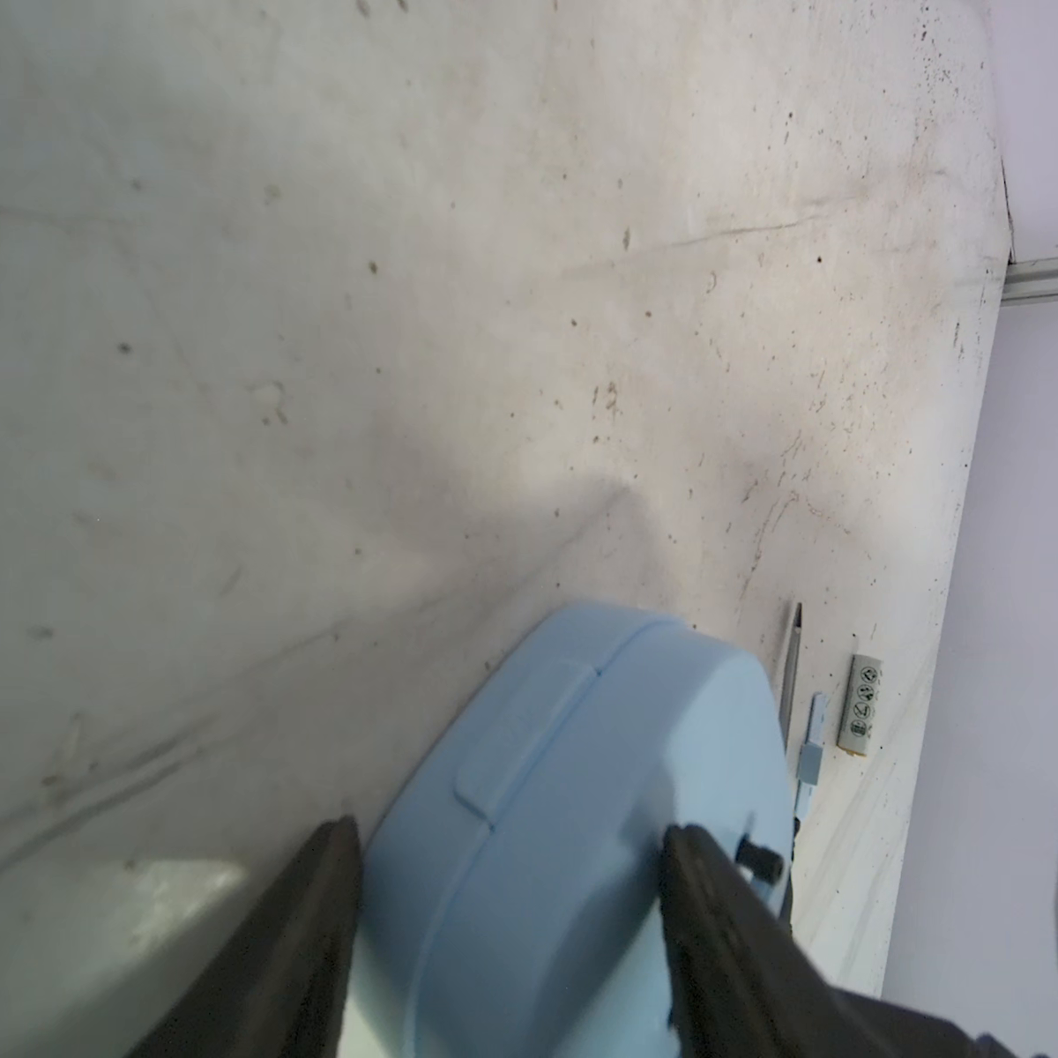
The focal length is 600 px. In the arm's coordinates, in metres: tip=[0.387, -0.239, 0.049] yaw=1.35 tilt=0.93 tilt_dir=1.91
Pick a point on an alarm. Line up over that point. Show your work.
Alarm: at (556, 778)
Spot straight below the gripper: (518, 858)
Error right in the image ≈ 0.003 m
Error up in the image ≈ 0.012 m
Image right, in the arm's axes = (cos(yaw), sin(yaw)) = (cos(1.35), sin(1.35)) = (0.219, 0.976)
Image up, in the arm's axes = (-sin(yaw), cos(yaw)) = (-0.976, 0.219)
Move = error right * image right + error up * image up = 0.003 * (0.219, 0.976) + 0.012 * (-0.976, 0.219) = (-0.011, 0.006) m
Target = tip + move = (0.387, -0.239) + (-0.011, 0.006) = (0.376, -0.233) m
Distance to move = sqrt((-0.011)^2 + 0.006^2) = 0.013 m
Lined up before the move (within 0.02 m)? 0.013 < 0.02, so yes
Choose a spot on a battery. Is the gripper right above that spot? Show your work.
Battery: at (860, 706)
Spot straight below the gripper: (518, 858)
Error right in the image ≈ 0.286 m
Error up in the image ≈ -0.050 m (measured parallel to the ground, though from here the point appears above the landing spot)
Image right, in the arm's axes = (cos(yaw), sin(yaw)) = (cos(1.35), sin(1.35)) = (0.219, 0.976)
Image up, in the arm's axes = (-sin(yaw), cos(yaw)) = (-0.976, 0.219)
Move = error right * image right + error up * image up = 0.286 * (0.219, 0.976) + (-0.050) * (-0.976, 0.219) = (0.111, 0.268) m
Target = tip + move = (0.387, -0.239) + (0.111, 0.268) = (0.498, 0.029) m
Distance to move = sqrt(0.111^2 + 0.268^2) = 0.290 m
Lined up (within 0.02 m)? 0.290 >= 0.02, so no
